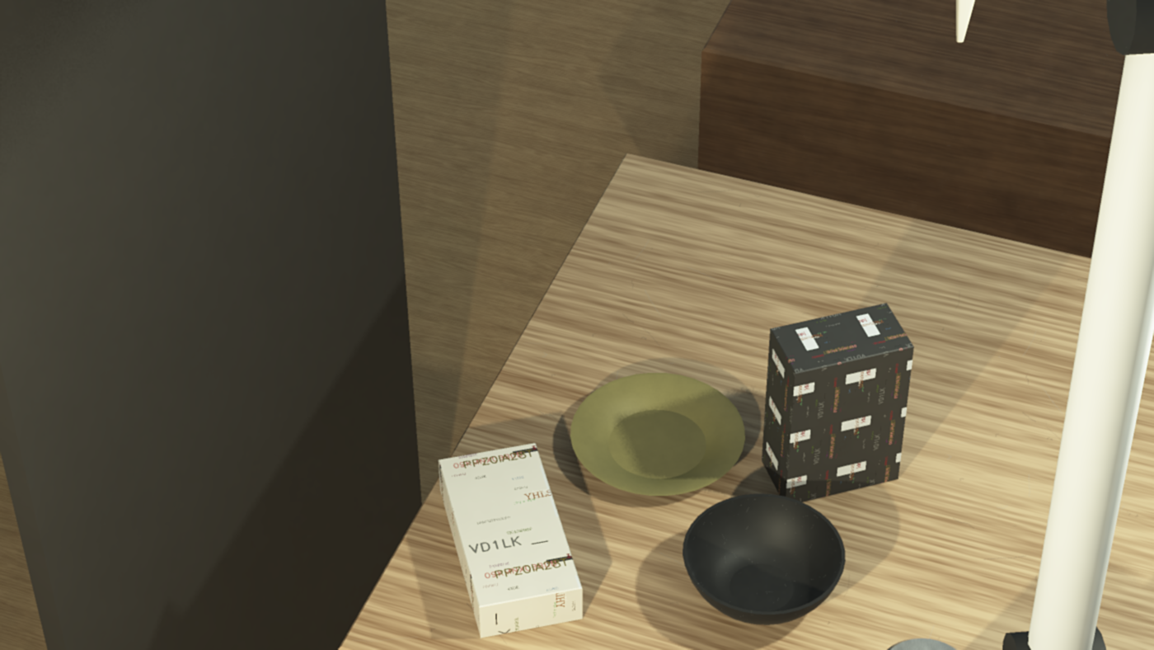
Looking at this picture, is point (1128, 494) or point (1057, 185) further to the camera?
point (1057, 185)

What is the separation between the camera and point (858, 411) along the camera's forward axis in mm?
2020

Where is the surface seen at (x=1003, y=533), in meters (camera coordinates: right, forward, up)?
(0.363, 2.048, -0.177)

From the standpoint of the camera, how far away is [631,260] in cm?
231.4

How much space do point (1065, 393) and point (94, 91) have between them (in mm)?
901

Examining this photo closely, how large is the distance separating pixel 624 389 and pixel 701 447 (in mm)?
93

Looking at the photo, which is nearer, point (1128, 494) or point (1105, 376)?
point (1105, 376)

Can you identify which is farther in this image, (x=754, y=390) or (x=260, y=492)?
(x=260, y=492)

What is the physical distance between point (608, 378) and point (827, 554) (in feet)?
0.992

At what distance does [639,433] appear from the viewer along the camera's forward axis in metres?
2.134

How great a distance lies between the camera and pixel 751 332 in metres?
2.237

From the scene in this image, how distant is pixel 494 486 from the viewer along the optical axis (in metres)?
2.038

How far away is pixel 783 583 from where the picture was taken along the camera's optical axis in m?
2.002

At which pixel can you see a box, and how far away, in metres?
[509,540], 1.992 metres

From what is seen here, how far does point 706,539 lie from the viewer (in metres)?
2.008

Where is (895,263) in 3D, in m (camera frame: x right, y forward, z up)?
(0.306, 2.308, 0.059)

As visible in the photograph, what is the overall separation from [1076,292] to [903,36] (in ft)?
3.685

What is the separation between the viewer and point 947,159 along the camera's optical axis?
10.793 ft
